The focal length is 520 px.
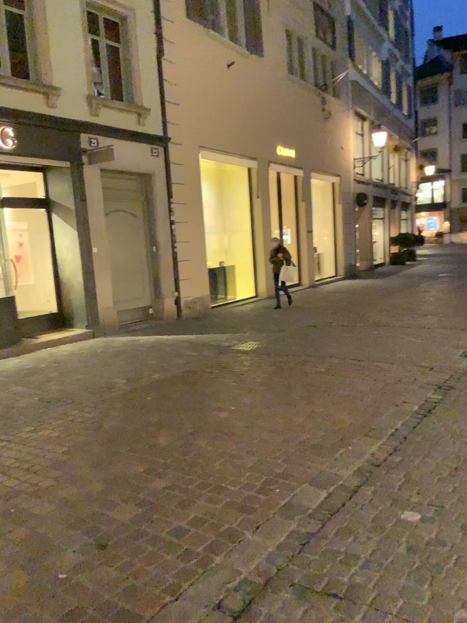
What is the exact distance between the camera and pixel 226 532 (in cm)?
247

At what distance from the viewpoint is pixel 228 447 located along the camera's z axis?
3.52m

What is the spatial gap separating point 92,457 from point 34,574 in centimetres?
126

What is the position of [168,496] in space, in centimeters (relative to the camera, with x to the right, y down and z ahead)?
(-36, 106, 286)

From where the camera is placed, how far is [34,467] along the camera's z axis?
338 cm

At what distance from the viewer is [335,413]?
412 centimetres

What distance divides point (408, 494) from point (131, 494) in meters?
1.52

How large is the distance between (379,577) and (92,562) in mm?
1233

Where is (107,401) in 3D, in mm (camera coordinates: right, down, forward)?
(-1156, 892, 4746)

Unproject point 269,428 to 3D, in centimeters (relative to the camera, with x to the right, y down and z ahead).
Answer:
(28, 93, 386)

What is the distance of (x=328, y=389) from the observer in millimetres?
4809

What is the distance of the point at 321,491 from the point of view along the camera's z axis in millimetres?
2836

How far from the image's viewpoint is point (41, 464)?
342cm

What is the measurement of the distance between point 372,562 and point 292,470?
0.99 metres

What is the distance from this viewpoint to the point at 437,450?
3316 mm

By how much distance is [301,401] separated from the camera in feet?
14.7
